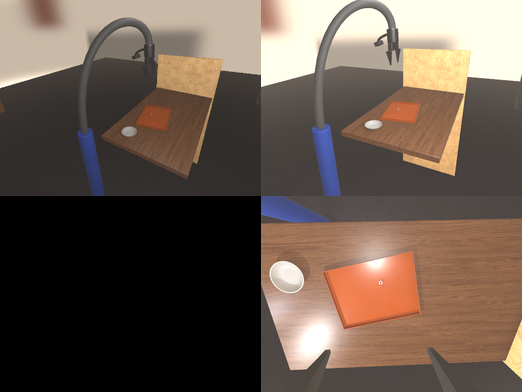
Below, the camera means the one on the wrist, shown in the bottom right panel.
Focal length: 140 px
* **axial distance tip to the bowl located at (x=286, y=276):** 28.7 cm
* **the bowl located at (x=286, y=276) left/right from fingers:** 26.3 cm to the left
